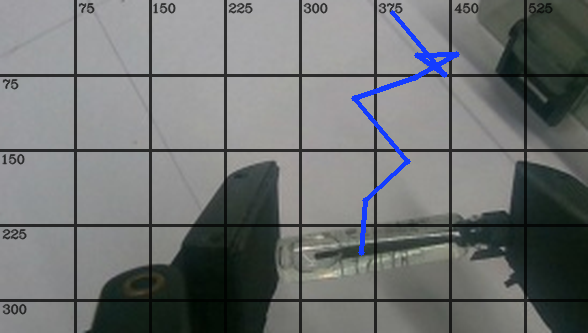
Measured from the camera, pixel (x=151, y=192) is sixteen centimetres away.
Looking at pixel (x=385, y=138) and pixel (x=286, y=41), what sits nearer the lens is pixel (x=385, y=138).
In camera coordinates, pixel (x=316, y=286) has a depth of fourteen centimetres.
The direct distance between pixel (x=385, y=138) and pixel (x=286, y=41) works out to six centimetres.
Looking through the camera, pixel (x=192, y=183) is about sixteen centimetres away.
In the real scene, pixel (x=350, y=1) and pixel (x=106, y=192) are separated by eleven centimetres, point to point.
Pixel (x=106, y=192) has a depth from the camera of seventeen centimetres.
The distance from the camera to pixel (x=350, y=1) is eighteen centimetres.
